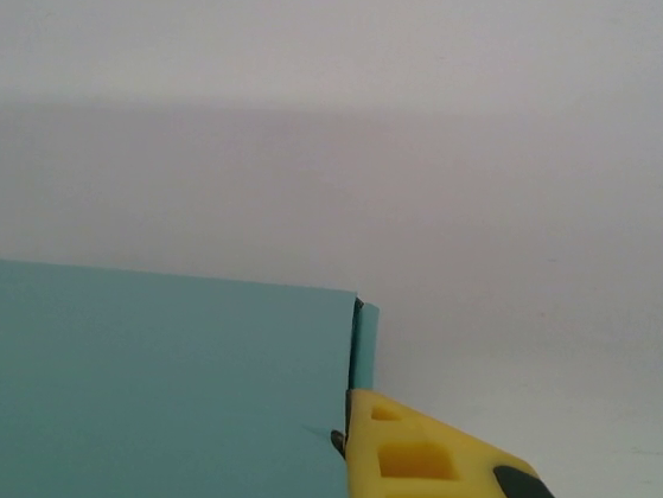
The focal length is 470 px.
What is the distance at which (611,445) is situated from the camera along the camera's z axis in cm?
17.0

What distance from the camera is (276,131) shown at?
21.5 cm

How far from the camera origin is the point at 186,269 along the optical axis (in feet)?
0.652

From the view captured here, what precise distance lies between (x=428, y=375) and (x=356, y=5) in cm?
18.3

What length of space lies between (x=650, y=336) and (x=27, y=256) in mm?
263

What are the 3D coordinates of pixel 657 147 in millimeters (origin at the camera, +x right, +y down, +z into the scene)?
(147, -46, 203)

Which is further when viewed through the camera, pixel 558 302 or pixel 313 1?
pixel 313 1

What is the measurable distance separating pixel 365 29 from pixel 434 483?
0.220 meters

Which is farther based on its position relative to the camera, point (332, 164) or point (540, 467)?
point (332, 164)

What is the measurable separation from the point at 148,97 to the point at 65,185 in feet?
0.186

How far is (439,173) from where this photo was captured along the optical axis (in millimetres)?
205

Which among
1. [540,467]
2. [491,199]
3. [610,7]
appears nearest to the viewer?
[540,467]

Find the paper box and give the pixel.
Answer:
(136, 398)

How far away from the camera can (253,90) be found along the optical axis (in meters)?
0.222

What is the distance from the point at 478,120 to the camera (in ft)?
0.694

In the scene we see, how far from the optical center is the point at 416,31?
0.746ft

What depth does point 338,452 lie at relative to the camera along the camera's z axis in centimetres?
7.1

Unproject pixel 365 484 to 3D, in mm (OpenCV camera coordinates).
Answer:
(5, 31, 61)
